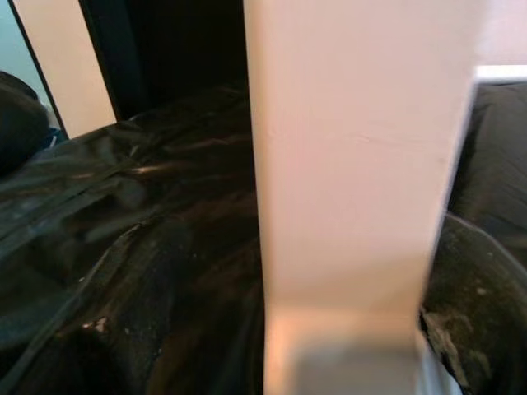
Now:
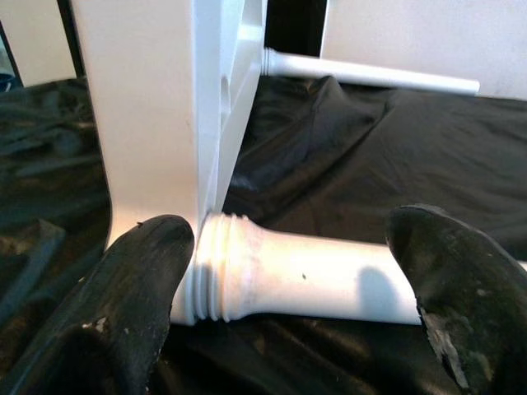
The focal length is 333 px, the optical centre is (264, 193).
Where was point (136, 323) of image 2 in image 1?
on the gripper
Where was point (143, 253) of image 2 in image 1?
on the gripper
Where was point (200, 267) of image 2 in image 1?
hidden
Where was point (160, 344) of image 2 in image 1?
on the gripper
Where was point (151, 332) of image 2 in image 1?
on the gripper
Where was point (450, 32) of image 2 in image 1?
out of view
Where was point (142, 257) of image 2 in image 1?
on the gripper
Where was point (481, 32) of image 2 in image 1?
out of view
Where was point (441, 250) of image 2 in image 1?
on the gripper
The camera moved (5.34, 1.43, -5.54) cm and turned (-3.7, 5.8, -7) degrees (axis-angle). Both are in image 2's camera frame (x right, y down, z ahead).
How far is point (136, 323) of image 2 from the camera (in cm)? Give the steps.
In image 1: it moves with the camera, so can't triangulate
Depth ~ 6.5 cm
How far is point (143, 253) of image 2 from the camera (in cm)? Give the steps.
In image 1: it moves with the camera, so can't triangulate
Depth ~ 7.3 cm
